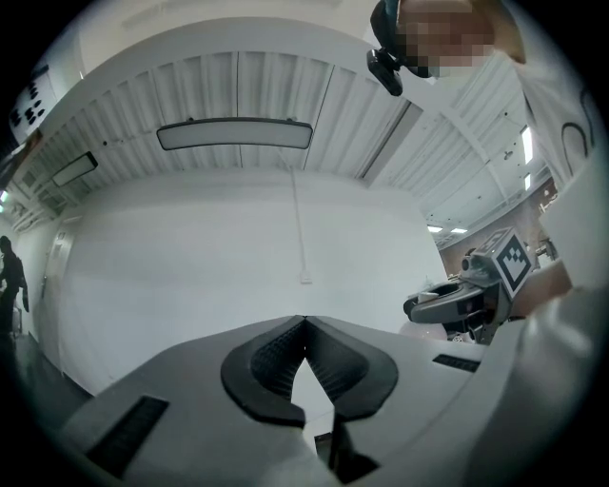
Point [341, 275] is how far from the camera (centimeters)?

About 116.1 cm.

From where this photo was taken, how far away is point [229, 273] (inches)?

I'd estimate 38.7 in.

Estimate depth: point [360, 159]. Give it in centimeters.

It's roughly 154.4 cm from the lens.

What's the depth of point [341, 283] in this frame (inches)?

Maybe 44.4 in.

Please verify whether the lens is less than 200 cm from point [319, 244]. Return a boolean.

True

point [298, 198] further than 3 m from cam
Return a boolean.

False

